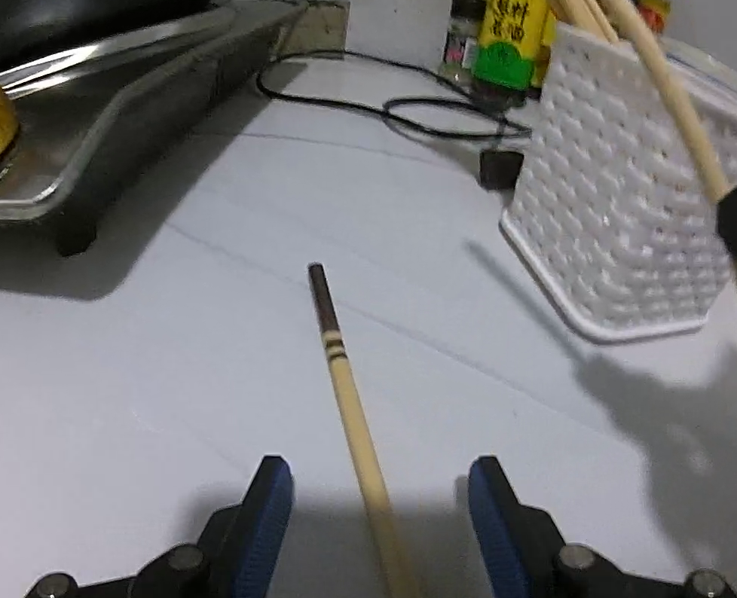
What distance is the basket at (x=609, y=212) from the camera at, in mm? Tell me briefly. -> 161 mm or so.
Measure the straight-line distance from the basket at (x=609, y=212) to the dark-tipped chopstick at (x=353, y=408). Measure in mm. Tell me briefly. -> About 122 mm, straight-line.
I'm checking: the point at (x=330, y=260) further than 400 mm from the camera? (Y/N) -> N.
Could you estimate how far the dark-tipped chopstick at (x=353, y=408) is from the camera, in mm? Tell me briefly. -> I'd say 149 mm.
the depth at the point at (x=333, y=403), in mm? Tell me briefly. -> Somewhere near 155 mm.
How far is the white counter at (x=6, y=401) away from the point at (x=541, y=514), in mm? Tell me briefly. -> approx 187 mm
